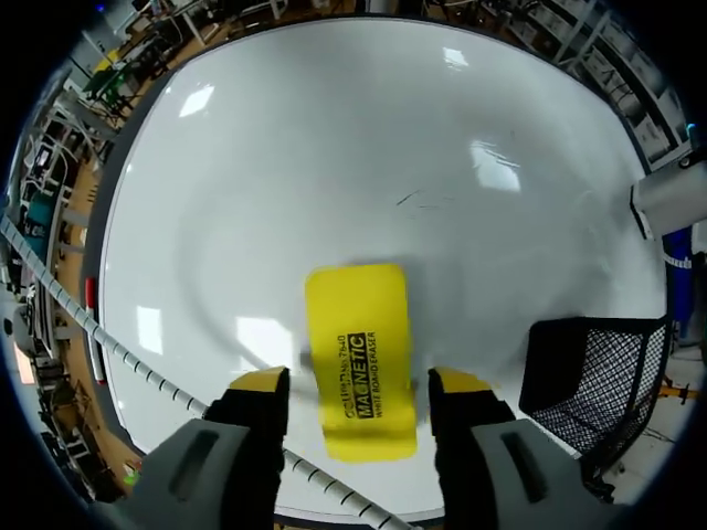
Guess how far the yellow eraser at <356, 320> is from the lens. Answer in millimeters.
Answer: approx. 106 millimeters
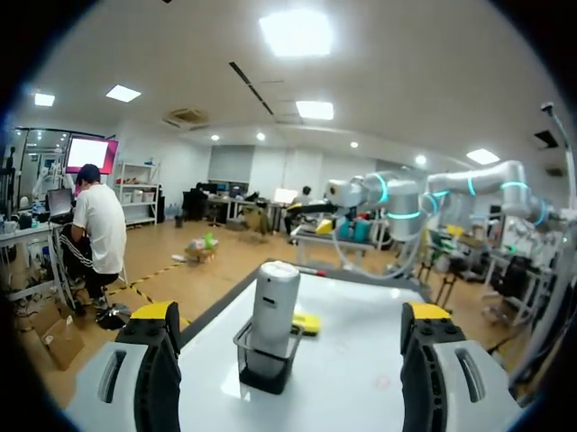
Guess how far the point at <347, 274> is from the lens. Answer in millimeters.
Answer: approx. 754 millimeters
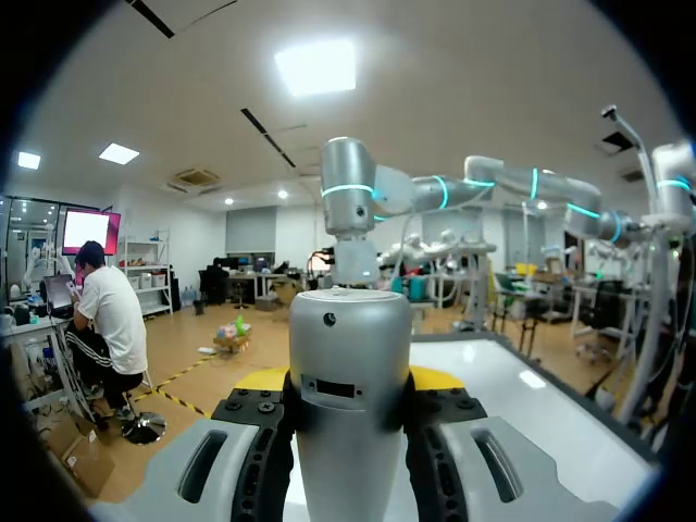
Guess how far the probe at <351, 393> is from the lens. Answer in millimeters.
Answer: approx. 72 millimeters
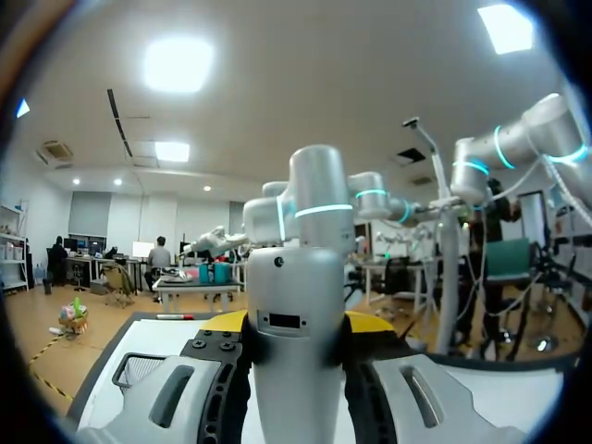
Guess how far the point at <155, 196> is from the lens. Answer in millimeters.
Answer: approx. 3864 millimeters
